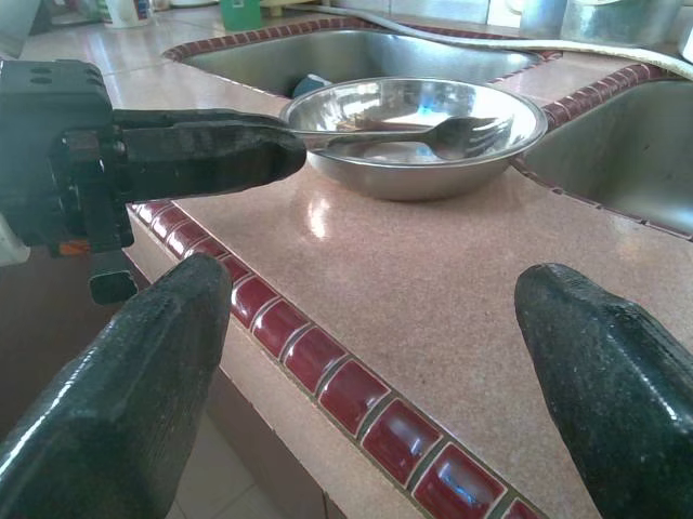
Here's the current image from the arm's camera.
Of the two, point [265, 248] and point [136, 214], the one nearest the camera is point [265, 248].
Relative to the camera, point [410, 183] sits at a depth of 205 millimeters.
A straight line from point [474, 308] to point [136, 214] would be 178 millimeters long.
